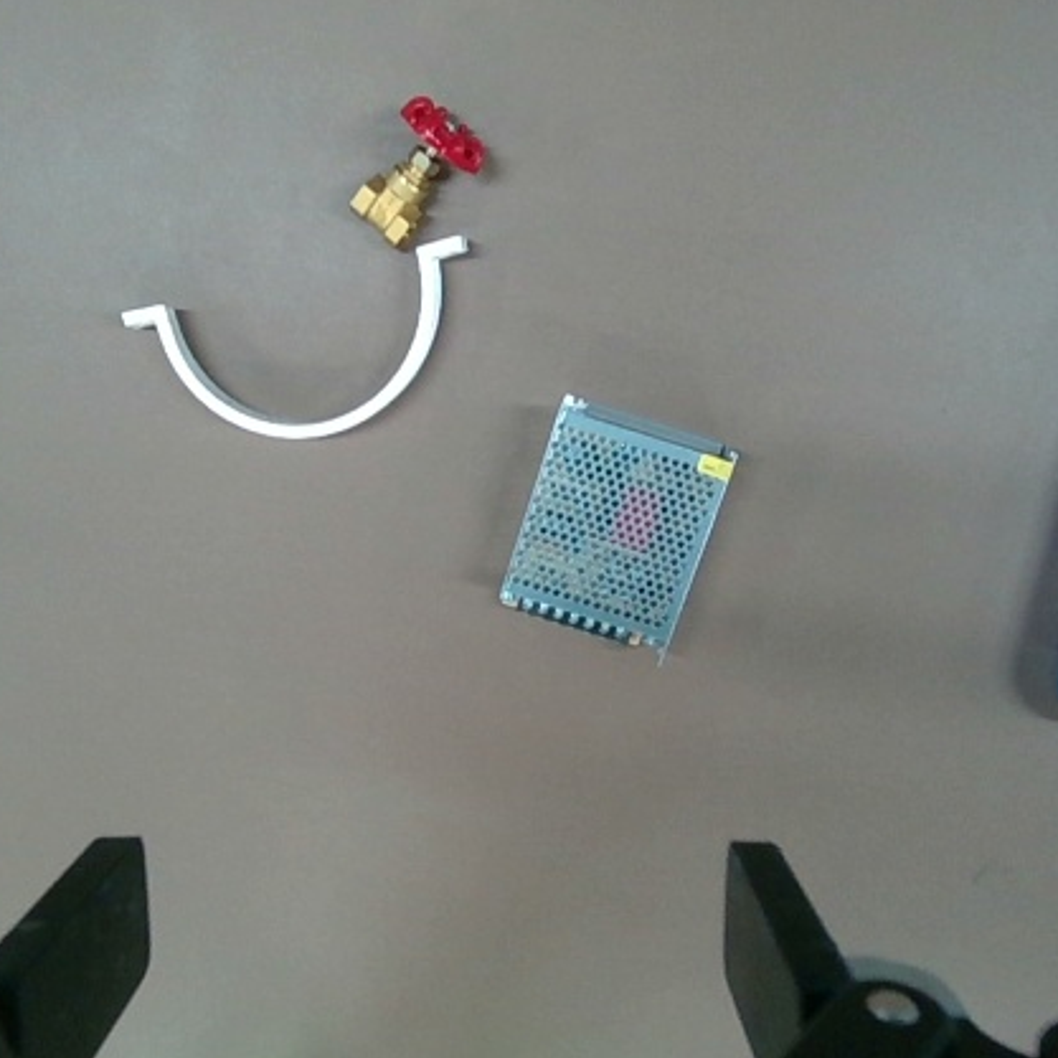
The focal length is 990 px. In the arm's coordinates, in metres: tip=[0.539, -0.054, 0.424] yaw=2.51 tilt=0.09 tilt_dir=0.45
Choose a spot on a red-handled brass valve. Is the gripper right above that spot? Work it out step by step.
Red-handled brass valve: at (391, 201)
Going straight down, the gripper lands at: (511, 506)
Gap right in the picture ≈ -0.061 m
Gap up in the picture ≈ 0.172 m
Picture right, in the arm's axes = (cos(yaw), sin(yaw)) = (cos(2.51), sin(2.51)) = (-0.807, 0.590)
Picture up, in the arm's axes = (-sin(yaw), cos(yaw)) = (-0.590, -0.807)
Move = gap right × picture right + gap up × picture up = -0.061 × (-0.807, 0.590) + 0.172 × (-0.590, -0.807) = (-0.052, -0.175) m
New position = tip + move = (0.539, -0.054) + (-0.052, -0.175) = (0.487, -0.229) m
Length of the move = √((-0.052)² + (-0.175)²) = 0.183 m
Lined up (within 0.02 m)? 0.183 ≥ 0.02, so no
